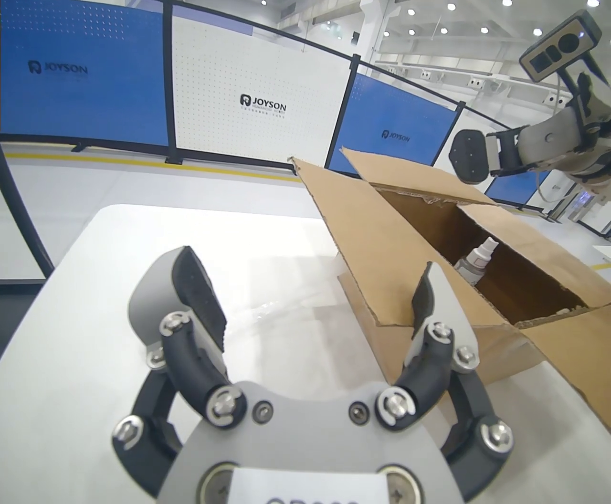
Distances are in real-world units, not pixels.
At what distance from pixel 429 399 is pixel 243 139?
95.28 inches

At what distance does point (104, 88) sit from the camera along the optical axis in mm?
1531

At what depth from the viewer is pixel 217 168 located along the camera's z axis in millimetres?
2141

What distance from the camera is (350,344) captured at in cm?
29.8

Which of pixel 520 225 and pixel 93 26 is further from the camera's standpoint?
pixel 93 26

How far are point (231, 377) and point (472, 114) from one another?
12.010 feet

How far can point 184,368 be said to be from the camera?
6.4 cm

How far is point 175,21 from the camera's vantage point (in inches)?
56.69

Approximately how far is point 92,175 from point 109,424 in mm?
2084

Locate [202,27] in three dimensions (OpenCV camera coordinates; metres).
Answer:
(-0.786, -1.608, 1.513)

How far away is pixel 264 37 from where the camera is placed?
1.703 meters

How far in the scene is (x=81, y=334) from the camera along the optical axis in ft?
0.722

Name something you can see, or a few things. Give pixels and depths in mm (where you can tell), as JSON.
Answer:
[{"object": "box", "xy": [382, 238], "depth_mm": 190}, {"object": "clear plastic scrap", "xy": [281, 305]}, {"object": "bottle", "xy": [477, 258], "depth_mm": 323}]

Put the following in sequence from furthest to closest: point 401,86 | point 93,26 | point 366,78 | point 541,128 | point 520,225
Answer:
point 401,86 > point 366,78 > point 93,26 > point 520,225 > point 541,128

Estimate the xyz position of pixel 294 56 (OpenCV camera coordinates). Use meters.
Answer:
(-0.148, -1.615, 1.809)

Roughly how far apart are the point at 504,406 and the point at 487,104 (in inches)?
292.76

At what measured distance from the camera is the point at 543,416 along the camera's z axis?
0.271m

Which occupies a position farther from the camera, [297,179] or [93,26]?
[297,179]
